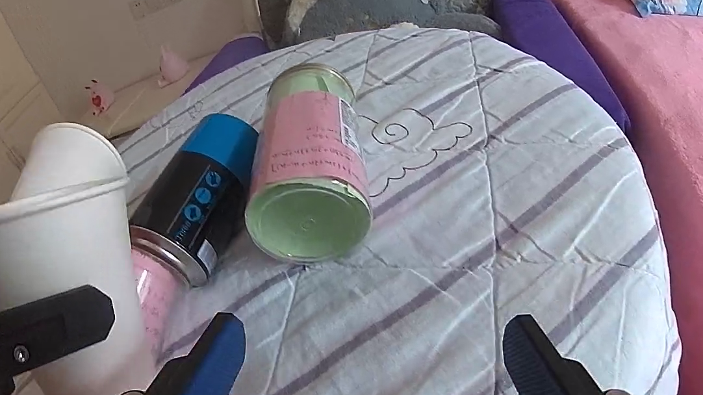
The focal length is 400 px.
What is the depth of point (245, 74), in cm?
45.3
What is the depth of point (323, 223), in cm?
20.7
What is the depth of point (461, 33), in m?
0.388
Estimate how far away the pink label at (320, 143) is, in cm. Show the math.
Real size ≈ 5.4 cm
Edge pixels: (261, 142), (358, 144)
Size in the image = √((358 − 261)² + (144 − 142)²) = 97 px
Depth = focal length × real size ÷ size in the image = 400 × 5.4 ÷ 97 = 22.3 cm
